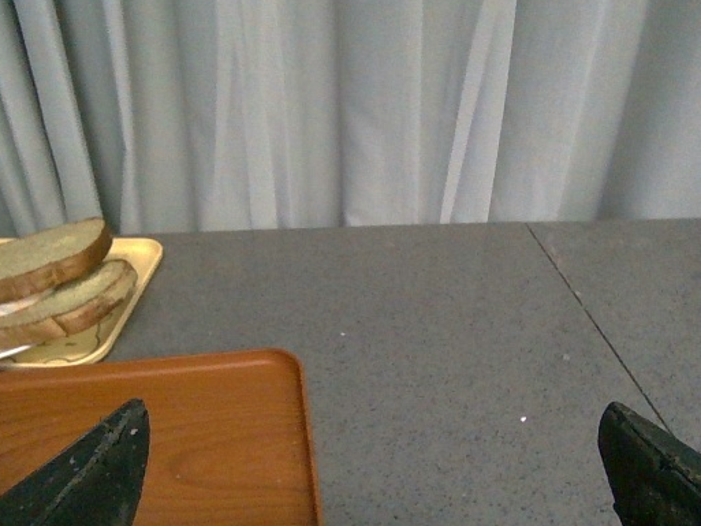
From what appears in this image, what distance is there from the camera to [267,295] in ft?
1.854

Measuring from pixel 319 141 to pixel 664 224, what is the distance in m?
0.460

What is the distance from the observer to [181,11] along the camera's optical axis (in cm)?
56.0

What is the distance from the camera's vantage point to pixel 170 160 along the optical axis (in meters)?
0.657

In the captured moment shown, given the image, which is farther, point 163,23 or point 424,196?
point 424,196

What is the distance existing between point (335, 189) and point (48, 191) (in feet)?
1.145

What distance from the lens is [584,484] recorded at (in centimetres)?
36.9

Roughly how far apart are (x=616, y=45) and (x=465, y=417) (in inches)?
18.00

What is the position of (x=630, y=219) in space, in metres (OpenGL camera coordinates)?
(0.369, 0.057, -0.732)

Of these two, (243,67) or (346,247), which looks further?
(346,247)

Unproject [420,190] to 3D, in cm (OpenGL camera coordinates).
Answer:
(8.4, 8.7, -67.2)

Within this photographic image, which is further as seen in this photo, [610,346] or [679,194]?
[679,194]

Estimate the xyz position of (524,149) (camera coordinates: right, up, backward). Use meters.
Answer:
(0.203, 0.132, -0.653)

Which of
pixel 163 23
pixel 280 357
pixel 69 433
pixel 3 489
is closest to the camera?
pixel 3 489

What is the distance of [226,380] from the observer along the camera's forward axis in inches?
17.73

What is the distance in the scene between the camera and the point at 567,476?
376mm

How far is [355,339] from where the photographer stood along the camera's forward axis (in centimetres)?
50.2

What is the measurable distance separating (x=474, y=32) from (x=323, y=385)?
1.260ft

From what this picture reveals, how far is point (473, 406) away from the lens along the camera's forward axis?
0.430m

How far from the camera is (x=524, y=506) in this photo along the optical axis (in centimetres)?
35.3

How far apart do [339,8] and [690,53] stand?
0.387m

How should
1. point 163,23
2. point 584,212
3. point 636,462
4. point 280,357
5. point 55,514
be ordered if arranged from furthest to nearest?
point 584,212, point 163,23, point 280,357, point 636,462, point 55,514

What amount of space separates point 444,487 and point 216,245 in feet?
1.351
